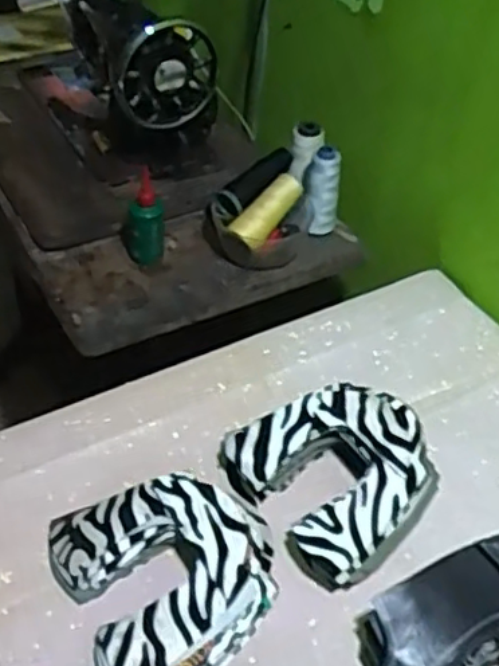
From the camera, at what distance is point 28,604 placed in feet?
1.99

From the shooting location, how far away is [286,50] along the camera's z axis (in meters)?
1.08

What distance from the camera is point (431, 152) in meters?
0.88

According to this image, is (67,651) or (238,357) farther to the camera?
(238,357)

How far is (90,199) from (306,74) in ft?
1.18

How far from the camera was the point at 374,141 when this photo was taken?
40.68 inches

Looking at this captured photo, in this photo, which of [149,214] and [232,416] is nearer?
[232,416]

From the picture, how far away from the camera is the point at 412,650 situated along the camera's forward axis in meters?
0.56

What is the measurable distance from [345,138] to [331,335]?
0.38 metres

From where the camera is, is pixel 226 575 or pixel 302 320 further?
pixel 302 320

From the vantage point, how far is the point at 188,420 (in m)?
0.75

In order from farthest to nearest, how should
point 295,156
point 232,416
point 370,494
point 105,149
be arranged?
point 105,149, point 295,156, point 232,416, point 370,494

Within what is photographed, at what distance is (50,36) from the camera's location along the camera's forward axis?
4.351 feet

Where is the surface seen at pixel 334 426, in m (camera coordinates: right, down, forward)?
(0.075, 0.082, 0.694)

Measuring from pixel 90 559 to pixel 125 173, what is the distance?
0.57 metres

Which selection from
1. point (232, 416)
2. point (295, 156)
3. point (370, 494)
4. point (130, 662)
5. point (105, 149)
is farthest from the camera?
point (105, 149)

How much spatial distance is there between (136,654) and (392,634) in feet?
0.60

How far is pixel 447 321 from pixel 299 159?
0.900ft

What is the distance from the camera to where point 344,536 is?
2.068 feet

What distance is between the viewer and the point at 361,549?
0.63 metres

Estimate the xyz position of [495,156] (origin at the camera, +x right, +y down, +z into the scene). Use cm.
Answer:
(24.6, -17.7, 78.4)

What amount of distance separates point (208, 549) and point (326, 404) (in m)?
0.17

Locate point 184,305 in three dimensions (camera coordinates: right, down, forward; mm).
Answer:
(-77, -33, 915)
